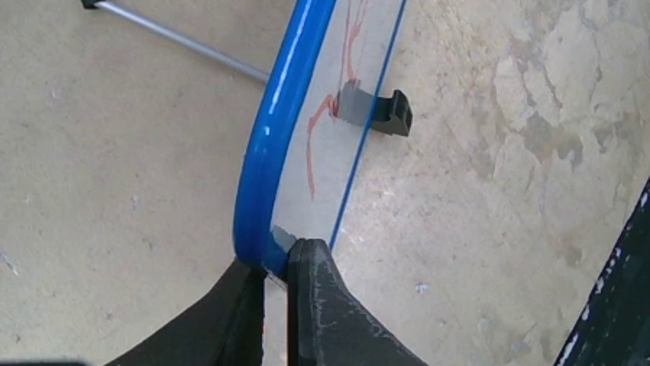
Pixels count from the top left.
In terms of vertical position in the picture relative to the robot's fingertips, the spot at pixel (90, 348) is further down.
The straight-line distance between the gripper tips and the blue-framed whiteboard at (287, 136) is 6 cm.
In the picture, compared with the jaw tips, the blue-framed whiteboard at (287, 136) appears higher.
